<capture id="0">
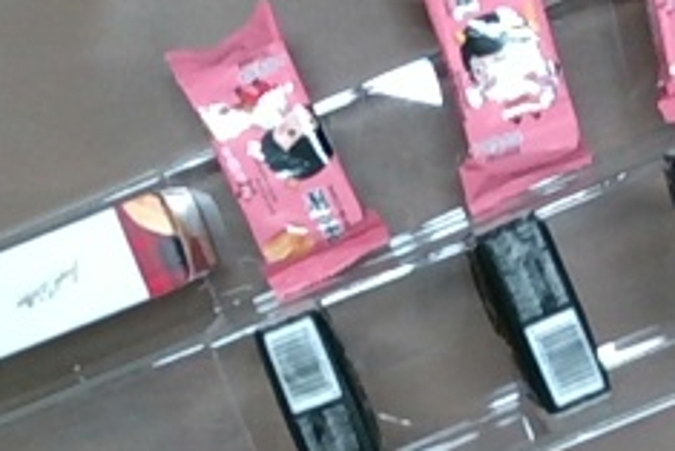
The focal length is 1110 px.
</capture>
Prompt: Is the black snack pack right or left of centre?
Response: right

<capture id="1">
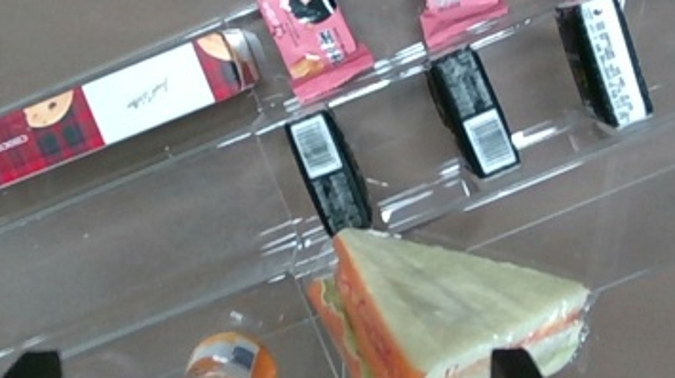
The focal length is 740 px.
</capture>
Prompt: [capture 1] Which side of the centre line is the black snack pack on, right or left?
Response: right

